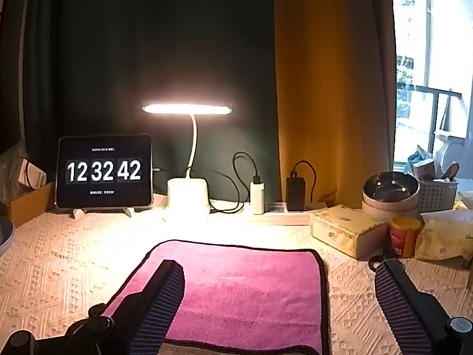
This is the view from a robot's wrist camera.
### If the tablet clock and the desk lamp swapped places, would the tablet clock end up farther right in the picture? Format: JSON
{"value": "yes"}

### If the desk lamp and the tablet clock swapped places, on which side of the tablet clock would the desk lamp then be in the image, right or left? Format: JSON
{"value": "left"}

